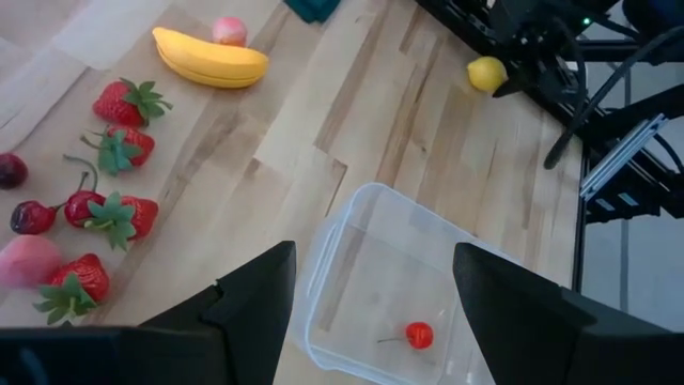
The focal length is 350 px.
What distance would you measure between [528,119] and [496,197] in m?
0.163

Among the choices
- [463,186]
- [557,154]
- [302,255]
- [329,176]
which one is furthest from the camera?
[557,154]

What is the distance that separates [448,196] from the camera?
0.411 m

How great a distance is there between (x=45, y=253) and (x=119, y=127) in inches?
3.78

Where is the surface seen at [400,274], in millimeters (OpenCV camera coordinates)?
(57, 80, 355)

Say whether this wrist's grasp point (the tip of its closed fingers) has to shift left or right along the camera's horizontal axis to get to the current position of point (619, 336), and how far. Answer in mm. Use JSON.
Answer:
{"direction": "right", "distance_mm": 32}

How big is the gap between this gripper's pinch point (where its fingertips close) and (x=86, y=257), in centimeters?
22.3

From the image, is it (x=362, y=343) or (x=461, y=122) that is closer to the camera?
(x=362, y=343)

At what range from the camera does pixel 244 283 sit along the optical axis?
7.5cm

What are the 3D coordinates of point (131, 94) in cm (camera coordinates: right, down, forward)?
(-15.8, -7.5, 25.5)

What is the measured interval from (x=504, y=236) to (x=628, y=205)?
0.389m

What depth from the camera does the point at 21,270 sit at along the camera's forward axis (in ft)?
0.681

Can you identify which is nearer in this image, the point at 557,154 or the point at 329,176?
the point at 329,176

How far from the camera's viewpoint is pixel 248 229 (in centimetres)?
29.8

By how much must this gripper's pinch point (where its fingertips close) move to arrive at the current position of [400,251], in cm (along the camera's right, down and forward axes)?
(4.7, 3.9, 25.2)

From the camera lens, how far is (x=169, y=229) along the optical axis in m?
0.270

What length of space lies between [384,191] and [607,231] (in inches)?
91.33

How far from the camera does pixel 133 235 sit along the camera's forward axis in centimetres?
24.1

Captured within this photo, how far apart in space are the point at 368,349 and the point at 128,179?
9.83 inches

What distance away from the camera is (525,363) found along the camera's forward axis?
72 mm

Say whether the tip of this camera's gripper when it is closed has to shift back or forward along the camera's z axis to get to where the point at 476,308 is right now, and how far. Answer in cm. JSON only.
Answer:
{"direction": "back", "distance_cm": 1.8}

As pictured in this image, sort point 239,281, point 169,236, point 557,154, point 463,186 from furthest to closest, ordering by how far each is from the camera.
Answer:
point 557,154 > point 463,186 > point 169,236 > point 239,281

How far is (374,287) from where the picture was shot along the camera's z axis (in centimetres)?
33.8

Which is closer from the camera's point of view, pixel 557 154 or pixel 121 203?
pixel 121 203

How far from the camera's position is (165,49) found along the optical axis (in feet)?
0.925

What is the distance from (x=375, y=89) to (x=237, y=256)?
0.242 m

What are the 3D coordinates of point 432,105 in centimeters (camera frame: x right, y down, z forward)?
(11.1, -11.5, 43.8)
